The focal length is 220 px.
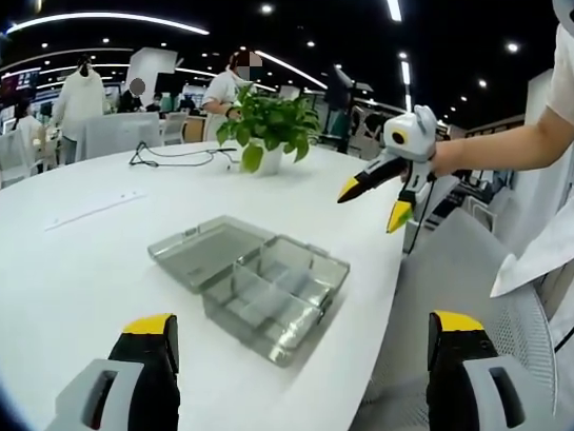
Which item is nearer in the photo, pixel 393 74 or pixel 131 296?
pixel 131 296

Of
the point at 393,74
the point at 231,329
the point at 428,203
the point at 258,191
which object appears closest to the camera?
the point at 231,329

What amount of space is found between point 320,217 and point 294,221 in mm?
80

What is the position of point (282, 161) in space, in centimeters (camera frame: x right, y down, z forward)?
(-2.2, -25.7, 103.9)

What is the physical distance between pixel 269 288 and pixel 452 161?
343mm

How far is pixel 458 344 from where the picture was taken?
5.8 centimetres

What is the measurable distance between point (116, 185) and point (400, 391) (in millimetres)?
732

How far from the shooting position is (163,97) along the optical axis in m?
3.00

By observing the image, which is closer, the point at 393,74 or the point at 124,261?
the point at 124,261

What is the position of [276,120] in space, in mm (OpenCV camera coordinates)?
(-36, -299, 655)

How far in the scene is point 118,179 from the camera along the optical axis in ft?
1.73

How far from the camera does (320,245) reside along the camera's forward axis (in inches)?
16.13

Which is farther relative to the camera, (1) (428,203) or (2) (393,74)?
(2) (393,74)

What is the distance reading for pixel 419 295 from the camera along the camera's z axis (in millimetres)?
265

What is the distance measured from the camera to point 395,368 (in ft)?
0.60

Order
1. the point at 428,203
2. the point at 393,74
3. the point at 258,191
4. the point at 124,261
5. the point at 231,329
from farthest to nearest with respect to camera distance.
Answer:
the point at 393,74
the point at 428,203
the point at 258,191
the point at 124,261
the point at 231,329

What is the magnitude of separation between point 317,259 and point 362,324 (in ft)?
0.36

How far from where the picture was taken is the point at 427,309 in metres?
0.23

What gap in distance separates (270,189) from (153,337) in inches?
23.44

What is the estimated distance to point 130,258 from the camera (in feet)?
0.89

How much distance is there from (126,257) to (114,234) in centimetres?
8.3

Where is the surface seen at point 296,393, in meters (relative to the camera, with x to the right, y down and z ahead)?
(0.006, 0.164, 0.156)

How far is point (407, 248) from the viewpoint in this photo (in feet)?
3.95
